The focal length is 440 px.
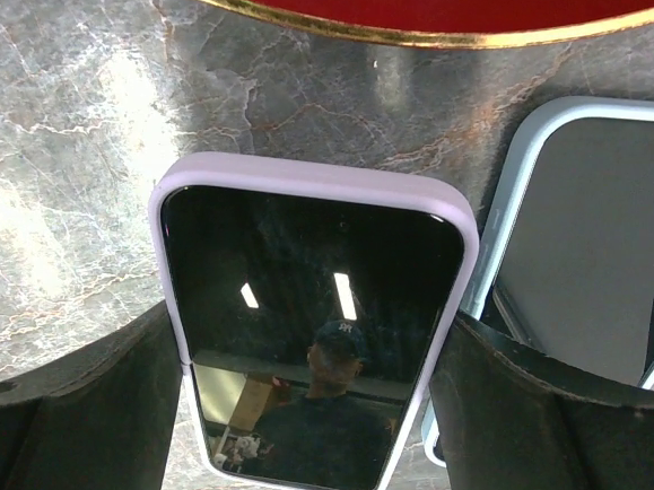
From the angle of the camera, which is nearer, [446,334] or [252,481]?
[446,334]

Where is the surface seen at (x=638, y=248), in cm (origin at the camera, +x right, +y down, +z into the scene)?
(9.4, 0.1, 13.5)

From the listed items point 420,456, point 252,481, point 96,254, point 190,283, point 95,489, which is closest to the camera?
point 95,489

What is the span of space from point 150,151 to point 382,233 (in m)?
0.071

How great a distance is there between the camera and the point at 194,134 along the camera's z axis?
12.1 cm

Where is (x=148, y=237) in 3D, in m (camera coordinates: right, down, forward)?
(-0.056, -0.002, 0.137)

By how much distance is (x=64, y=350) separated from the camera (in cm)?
16.0

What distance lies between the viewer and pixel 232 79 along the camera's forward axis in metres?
0.114

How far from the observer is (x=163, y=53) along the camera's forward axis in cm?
11.0

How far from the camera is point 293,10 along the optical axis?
0.272ft

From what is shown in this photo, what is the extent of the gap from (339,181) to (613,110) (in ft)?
0.245

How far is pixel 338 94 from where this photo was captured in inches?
4.64

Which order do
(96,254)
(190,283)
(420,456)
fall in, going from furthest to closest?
(420,456)
(96,254)
(190,283)

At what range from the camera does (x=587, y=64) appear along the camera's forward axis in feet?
0.385

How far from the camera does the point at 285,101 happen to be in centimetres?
11.8

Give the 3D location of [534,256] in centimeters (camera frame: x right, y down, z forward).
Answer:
(6.2, 0.4, 13.4)

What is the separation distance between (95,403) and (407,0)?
0.333 ft

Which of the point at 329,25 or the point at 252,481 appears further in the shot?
the point at 252,481

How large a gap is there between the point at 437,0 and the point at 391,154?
42 mm

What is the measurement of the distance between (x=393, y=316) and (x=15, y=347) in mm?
140

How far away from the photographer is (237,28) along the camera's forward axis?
0.355ft

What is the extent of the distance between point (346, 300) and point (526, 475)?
0.173ft

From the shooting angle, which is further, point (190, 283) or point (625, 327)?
point (625, 327)
